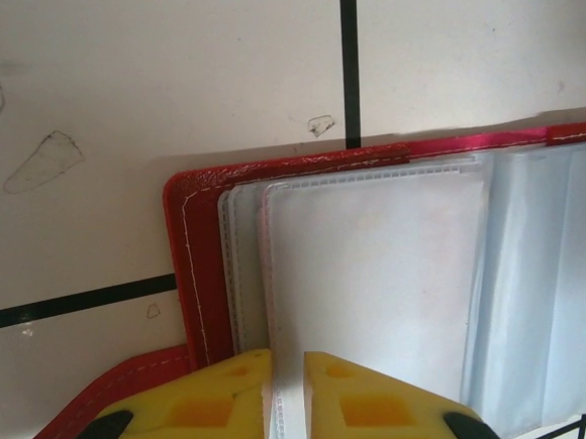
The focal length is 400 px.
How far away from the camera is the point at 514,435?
133mm

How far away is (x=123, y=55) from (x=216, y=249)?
4.2 centimetres

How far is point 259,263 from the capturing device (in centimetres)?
8.8

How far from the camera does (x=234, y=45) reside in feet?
0.263

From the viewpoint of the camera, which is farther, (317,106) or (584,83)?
(584,83)

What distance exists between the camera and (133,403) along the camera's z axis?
2.58 inches

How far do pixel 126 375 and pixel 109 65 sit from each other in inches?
2.61

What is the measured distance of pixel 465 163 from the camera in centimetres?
10.0

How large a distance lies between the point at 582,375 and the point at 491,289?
0.197ft

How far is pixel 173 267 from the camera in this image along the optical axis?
0.088 meters

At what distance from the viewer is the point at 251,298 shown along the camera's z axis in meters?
0.089

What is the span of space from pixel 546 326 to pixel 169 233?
11.6 cm

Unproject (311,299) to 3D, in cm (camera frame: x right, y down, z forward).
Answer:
(0.4, 1.9, 9.4)

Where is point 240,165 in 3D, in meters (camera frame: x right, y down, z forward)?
(-0.011, -0.012, 0.085)

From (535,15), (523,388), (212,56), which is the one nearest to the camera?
(212,56)

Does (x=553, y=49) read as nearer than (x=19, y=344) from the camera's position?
No

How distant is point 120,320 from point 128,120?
0.142 feet

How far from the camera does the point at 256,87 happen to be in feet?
0.274

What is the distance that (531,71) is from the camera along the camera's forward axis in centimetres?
10.7

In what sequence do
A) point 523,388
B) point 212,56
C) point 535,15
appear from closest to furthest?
point 212,56 → point 535,15 → point 523,388

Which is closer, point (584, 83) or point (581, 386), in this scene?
point (584, 83)

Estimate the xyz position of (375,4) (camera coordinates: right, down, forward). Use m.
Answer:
(0.018, -0.047, 0.088)
